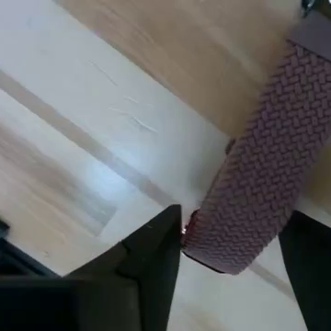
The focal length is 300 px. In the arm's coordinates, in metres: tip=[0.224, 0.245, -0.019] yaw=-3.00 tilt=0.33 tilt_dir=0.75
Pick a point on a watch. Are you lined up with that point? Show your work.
Watch: pixel (303, 109)
Where the gripper would land: (232, 218)
Error right in the picture ~ 0.017 m
Error up in the picture ~ 0.050 m
Picture right, in the arm's axes = (cos(yaw), sin(yaw)) = (cos(-3.00), sin(-3.00)) = (-0.990, -0.141)
Picture up, in the arm's axes = (-sin(yaw), cos(yaw)) = (0.141, -0.990)
Move = error right * picture right + error up * picture up = 0.017 * (-0.990, -0.141) + 0.050 * (0.141, -0.990) = (-0.010, -0.052) m
Target = tip + move = (0.224, 0.245) + (-0.010, -0.052) = (0.214, 0.193) m
Distance to move = sqrt((-0.010)**2 + (-0.052)**2) = 0.053 m
Lined up (within 0.02 m)? 0.053 >= 0.02, so no
